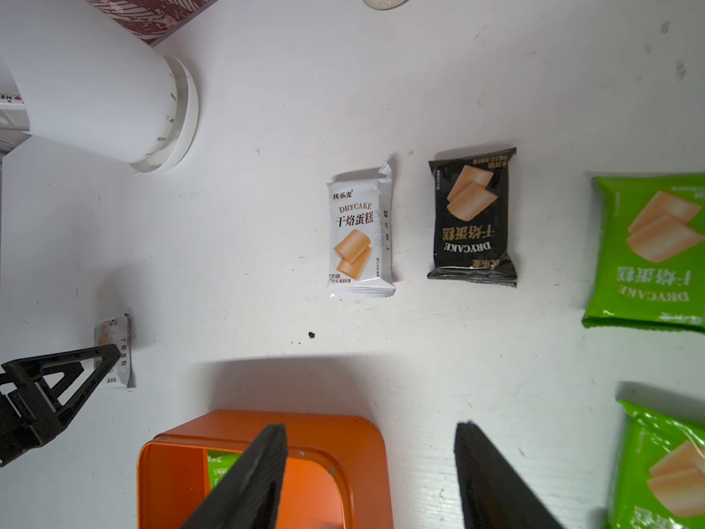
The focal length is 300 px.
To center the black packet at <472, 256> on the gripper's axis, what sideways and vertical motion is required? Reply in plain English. That's 6.4 cm to the right and 1.0 cm up.
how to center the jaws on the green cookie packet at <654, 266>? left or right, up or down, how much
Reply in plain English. Shift 14.4 cm to the right and 2.1 cm up.
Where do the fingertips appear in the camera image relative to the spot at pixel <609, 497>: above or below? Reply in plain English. The fingertips appear above the spot at pixel <609, 497> in the camera image.
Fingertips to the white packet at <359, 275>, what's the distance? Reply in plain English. Around 12.8 cm to the white packet at <359, 275>.
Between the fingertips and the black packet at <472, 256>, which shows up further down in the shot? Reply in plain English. In the shot, the fingertips appear further down.
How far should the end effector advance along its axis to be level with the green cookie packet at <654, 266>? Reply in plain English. I'd say 7.4 cm.
